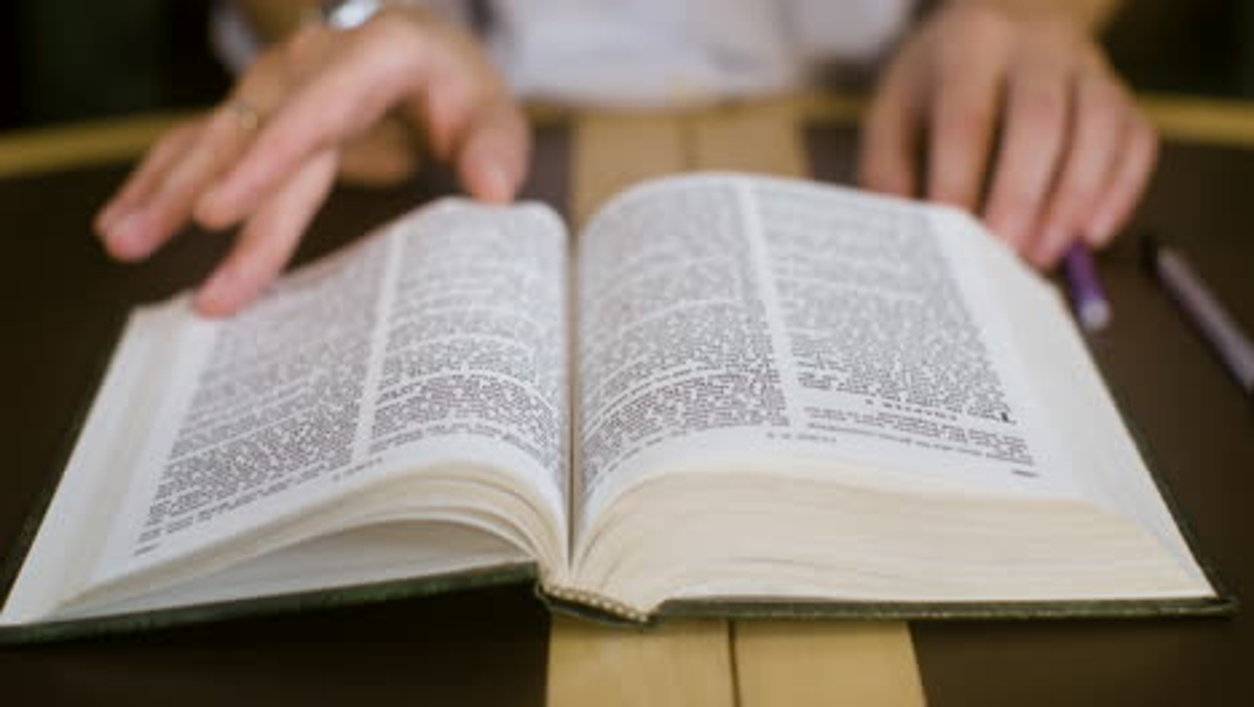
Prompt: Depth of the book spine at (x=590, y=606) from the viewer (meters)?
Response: 0.520

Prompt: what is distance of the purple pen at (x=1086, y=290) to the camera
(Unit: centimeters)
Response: 65.1

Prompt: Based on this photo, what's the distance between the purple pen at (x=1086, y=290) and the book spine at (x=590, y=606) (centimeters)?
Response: 24.4

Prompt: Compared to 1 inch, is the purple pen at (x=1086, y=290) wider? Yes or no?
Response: no

